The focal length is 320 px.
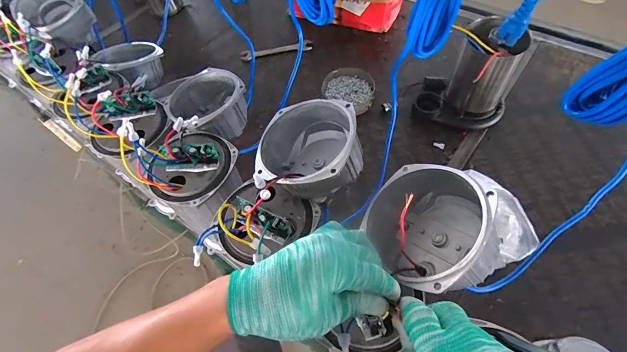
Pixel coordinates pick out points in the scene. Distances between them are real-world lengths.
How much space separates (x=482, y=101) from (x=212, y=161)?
23.94 inches

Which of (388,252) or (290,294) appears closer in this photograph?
(290,294)

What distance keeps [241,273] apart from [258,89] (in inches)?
29.84

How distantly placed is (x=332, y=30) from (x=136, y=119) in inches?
27.56

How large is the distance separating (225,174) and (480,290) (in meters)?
0.411

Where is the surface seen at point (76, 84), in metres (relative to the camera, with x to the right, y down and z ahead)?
(-0.373, -0.144, 0.507)

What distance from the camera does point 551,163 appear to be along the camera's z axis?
27.78 inches

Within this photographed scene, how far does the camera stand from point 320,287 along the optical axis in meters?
0.259

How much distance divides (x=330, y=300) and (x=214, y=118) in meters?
0.370

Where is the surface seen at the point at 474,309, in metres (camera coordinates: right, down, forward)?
(0.286, 0.236, 0.571)

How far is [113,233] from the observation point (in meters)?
1.995

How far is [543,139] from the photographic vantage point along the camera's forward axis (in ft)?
2.432

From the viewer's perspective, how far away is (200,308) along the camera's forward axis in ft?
0.881

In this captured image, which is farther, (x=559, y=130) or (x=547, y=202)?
(x=559, y=130)

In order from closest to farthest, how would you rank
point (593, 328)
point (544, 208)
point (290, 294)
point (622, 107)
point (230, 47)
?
1. point (290, 294)
2. point (622, 107)
3. point (593, 328)
4. point (544, 208)
5. point (230, 47)

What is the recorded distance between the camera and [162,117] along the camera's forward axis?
582mm

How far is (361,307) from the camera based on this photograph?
282 millimetres

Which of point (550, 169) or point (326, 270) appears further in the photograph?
point (550, 169)

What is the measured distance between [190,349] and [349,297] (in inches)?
5.62

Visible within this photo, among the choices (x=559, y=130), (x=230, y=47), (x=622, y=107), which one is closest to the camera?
(x=622, y=107)

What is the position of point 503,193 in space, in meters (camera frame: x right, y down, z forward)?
(0.325, 0.030, 0.552)

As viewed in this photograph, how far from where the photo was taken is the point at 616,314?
21.31 inches

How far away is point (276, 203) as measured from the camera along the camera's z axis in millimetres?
458
